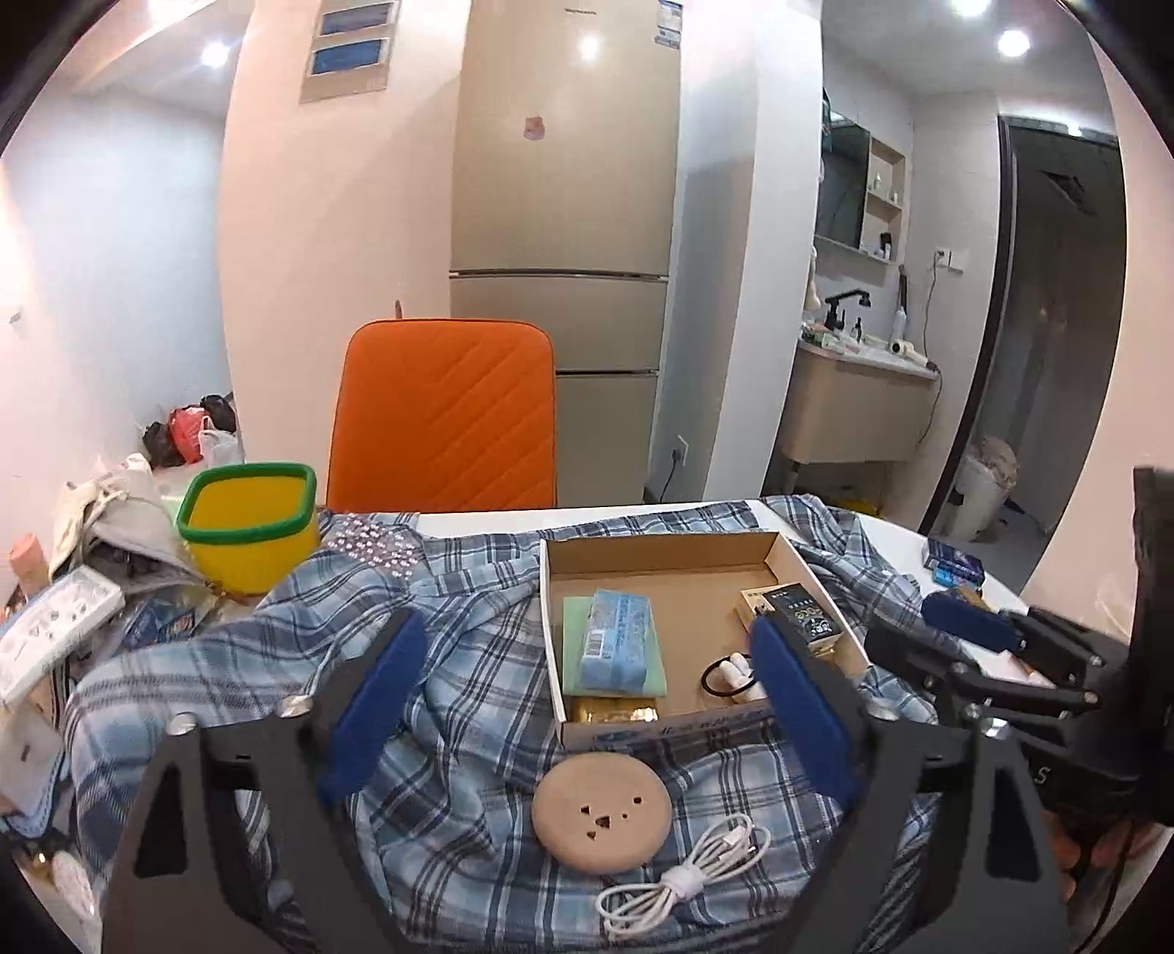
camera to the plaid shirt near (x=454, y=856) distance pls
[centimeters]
Approximately 18.2 cm.

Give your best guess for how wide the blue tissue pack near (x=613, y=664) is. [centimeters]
4.0 cm wide.

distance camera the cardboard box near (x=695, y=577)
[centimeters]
Roughly 42.1 cm.

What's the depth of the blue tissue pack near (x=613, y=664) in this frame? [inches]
It's roughly 10.4 in from the lens.

